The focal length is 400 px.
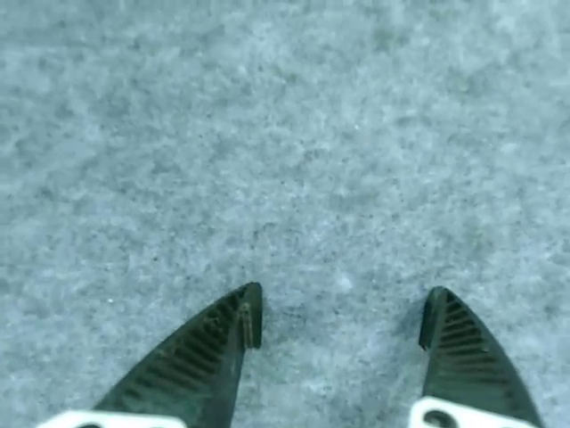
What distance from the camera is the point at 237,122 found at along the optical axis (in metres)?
0.121

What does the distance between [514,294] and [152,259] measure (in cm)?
11.0

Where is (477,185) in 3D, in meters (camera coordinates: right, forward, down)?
(0.053, 0.119, -0.009)

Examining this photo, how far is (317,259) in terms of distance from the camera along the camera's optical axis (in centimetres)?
12.2

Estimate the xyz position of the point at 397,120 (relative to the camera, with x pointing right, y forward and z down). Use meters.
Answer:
(0.030, 0.119, -0.028)

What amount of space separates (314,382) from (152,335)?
53 millimetres

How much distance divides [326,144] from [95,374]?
4.09 inches

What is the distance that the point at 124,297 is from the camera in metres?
0.126

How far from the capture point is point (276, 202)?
0.400 feet

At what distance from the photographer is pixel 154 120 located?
4.79 inches

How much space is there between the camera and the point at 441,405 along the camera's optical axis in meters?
0.075

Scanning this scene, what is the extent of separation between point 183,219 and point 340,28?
7.4 cm

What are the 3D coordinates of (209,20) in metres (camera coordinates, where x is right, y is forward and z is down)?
(-0.026, 0.119, -0.057)

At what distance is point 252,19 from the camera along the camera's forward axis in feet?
0.391

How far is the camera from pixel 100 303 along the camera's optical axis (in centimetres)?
12.7

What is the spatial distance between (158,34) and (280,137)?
0.155ft

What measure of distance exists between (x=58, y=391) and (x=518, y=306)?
0.148m

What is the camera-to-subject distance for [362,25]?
118mm
